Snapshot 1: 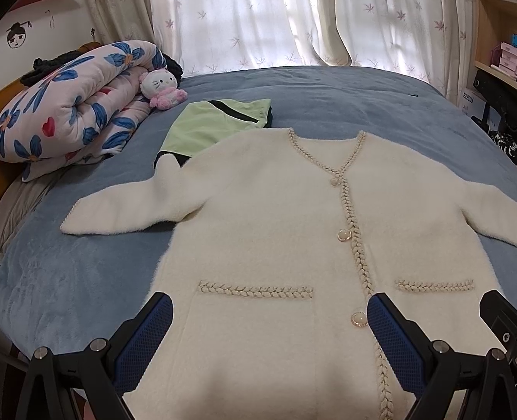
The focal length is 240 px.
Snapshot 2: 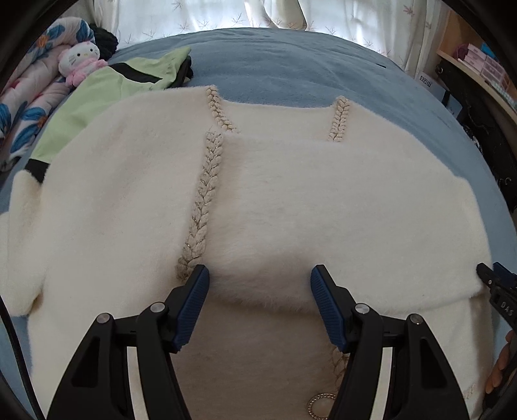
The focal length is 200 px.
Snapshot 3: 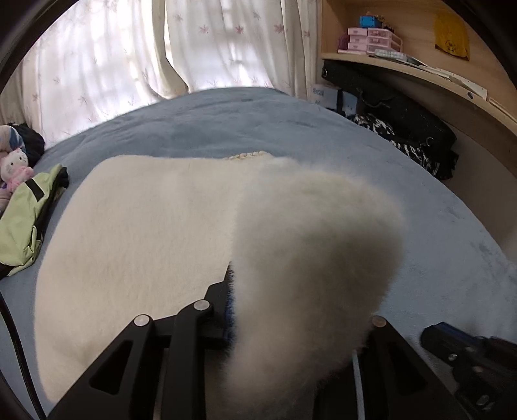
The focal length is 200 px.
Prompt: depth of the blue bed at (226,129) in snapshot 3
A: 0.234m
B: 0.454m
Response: B

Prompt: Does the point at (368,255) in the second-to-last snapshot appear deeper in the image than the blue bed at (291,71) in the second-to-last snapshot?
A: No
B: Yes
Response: A

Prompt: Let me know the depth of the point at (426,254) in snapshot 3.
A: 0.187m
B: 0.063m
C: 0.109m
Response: A

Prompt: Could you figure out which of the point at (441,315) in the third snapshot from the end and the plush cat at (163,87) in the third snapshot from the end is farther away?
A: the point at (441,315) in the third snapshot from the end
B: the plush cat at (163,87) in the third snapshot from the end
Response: B

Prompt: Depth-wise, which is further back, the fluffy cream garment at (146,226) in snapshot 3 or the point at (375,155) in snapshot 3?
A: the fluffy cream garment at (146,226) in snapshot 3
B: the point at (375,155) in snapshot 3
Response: B

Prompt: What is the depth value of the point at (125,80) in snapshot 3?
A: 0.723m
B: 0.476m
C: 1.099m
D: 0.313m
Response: A

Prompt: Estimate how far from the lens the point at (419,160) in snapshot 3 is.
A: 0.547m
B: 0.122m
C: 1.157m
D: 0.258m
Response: A

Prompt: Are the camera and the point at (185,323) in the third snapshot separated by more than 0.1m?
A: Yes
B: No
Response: B

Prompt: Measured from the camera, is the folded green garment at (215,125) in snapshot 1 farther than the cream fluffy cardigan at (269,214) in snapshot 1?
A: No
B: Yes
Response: B

